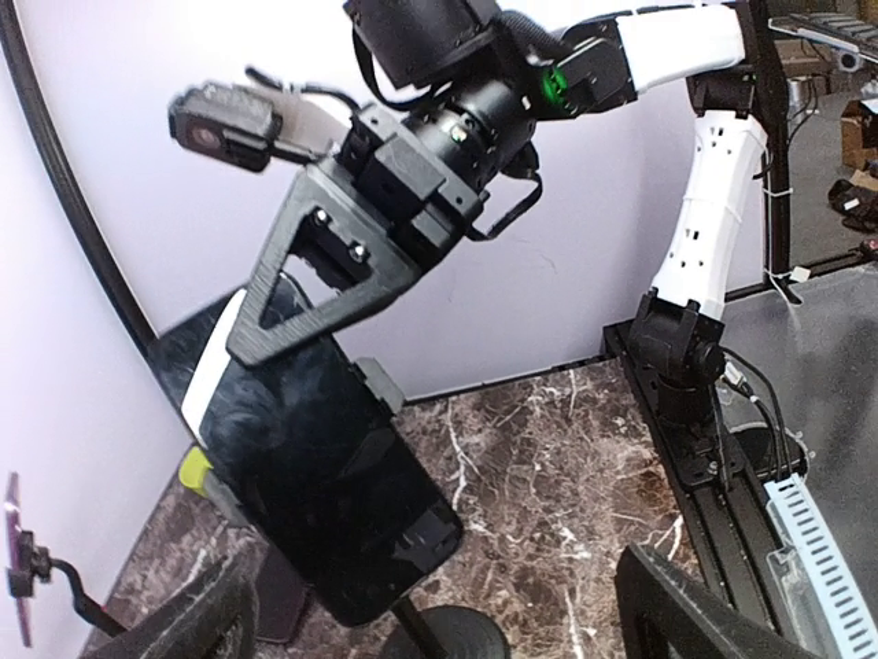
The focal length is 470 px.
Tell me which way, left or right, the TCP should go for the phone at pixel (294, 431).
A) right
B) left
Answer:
B
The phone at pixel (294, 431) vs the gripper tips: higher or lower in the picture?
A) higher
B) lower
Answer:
A
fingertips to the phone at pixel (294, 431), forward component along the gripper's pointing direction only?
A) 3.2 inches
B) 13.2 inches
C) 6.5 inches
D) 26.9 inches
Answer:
A
